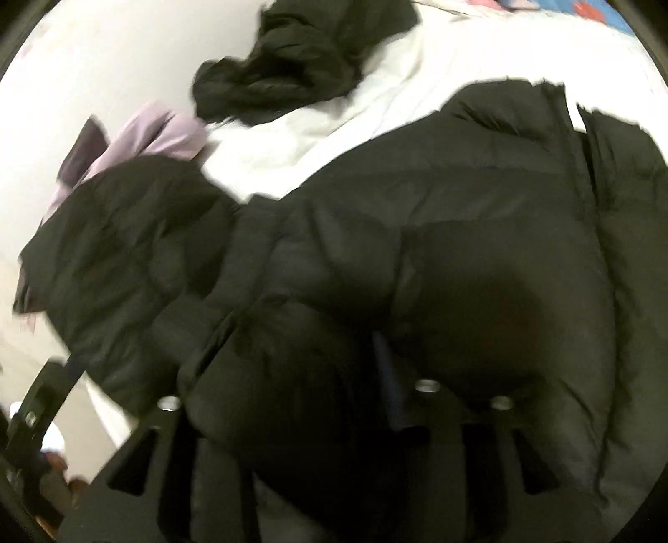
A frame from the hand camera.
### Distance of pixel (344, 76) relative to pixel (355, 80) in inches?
Approx. 1.3 in

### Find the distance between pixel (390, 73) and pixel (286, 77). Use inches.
Approx. 8.0 in

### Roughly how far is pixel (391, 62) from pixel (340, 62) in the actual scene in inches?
Approx. 5.8 in

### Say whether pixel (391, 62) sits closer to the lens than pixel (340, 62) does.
No

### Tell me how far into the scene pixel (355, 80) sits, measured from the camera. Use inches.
Approx. 11.9 in

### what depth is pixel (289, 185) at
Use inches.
Approx. 11.8 in

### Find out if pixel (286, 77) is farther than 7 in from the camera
Yes

